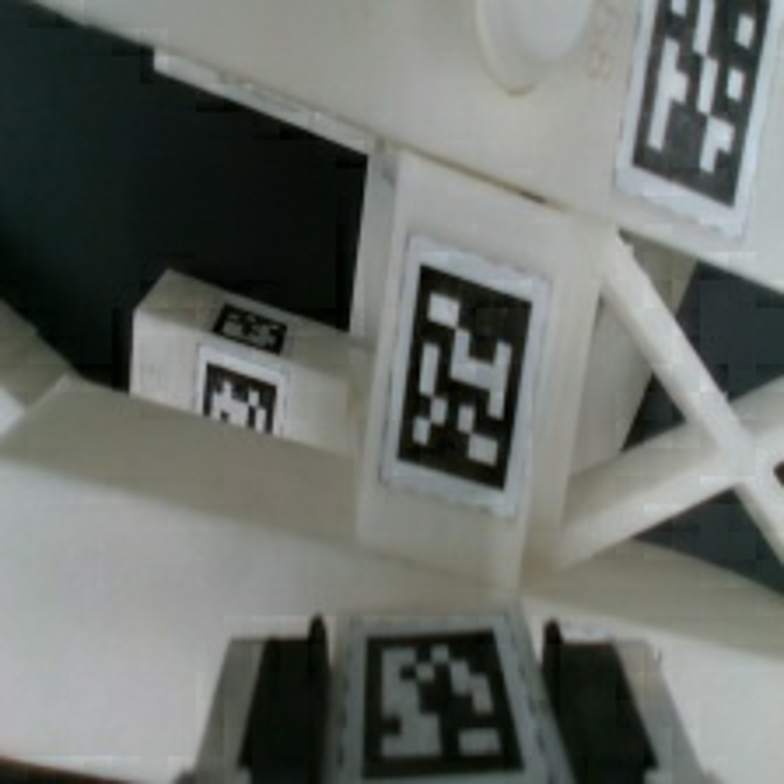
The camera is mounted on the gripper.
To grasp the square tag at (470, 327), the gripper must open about 25 millimetres.
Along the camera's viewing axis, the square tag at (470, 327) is 95 millimetres out.
